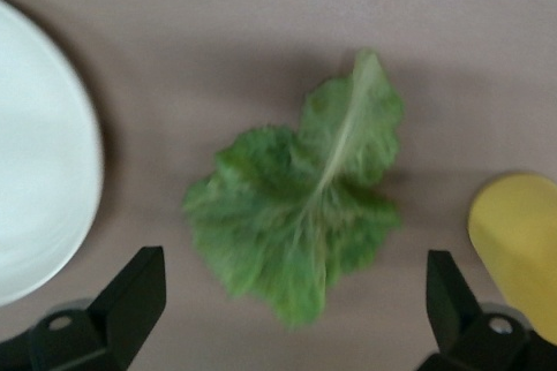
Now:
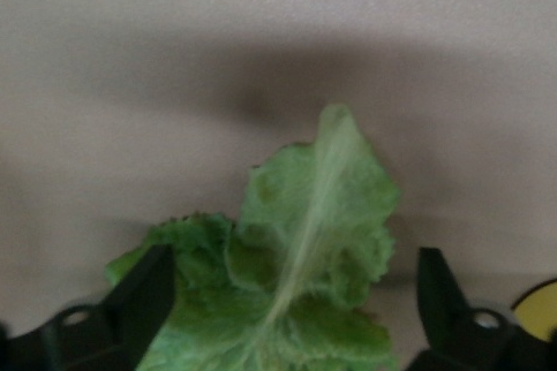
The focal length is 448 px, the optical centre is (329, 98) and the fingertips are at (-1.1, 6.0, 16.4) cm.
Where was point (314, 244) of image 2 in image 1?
[349, 138]
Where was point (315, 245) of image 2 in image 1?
[350, 139]
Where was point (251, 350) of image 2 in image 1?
[306, 212]
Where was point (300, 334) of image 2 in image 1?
[338, 200]
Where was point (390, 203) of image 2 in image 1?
[397, 113]
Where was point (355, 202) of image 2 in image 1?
[376, 109]
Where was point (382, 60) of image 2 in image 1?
[393, 26]
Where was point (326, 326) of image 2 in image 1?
[356, 195]
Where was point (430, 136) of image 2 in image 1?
[425, 75]
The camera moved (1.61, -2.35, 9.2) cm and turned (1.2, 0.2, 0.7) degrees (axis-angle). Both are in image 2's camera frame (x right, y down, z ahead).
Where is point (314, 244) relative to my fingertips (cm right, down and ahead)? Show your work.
In image 1: (349, 138)
Lens distortion: small
With the camera's turn undone = (349, 138) rotated by (-1.2, -0.2, -0.7) degrees = (348, 147)
Disparity in y = 147 - 244 = -97 px
Pixels from centre = 147 - 98 = 49 px
Depth = (focal length * move down - pixels from centre * move ahead) / disparity = (448 * (-2.35) - 49 * 9.2) / (-97) = (-1052.8 - 450.8) / (-97) = -1503.6 / (-97) = 15.5 cm
Right of the camera = (x - centre x) * depth / focal length = (314 - 329) * 15.5 / 448 = -0.5 cm
Down from the camera = (y - centre y) * depth / focal length = (244 - 98) * 15.5 / 448 = 5.1 cm
From the fingertips = (right, down, depth) - fingertips = (-0.5, 5.1, 15.5) - (-1.1, 6.0, 16.4) = (0.6, -0.9, -0.9) cm
Between the fingers? yes
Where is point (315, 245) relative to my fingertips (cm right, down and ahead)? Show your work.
In image 1: (350, 139)
Lens distortion: small
With the camera's turn undone = (350, 139) rotated by (-1.2, -0.2, -0.7) degrees = (349, 148)
Disparity in y = 148 - 245 = -97 px
Pixels from centre = 148 - 98 = 50 px
Depth = (focal length * move down - pixels from centre * move ahead) / disparity = (448 * (-2.35) - 50 * 9.2) / (-97) = (-1052.8 - 460) / (-97) = -1512.8 / (-97) = 15.6 cm
Right of the camera = (x - centre x) * depth / focal length = (315 - 329) * 15.6 / 448 = -0.5 cm
Down from the camera = (y - centre y) * depth / focal length = (245 - 98) * 15.6 / 448 = 5.1 cm
From the fingertips = (right, down, depth) - fingertips = (-0.5, 5.1, 15.6) - (-1.1, 6.0, 16.4) = (0.6, -0.9, -0.8) cm
Between the fingers? yes
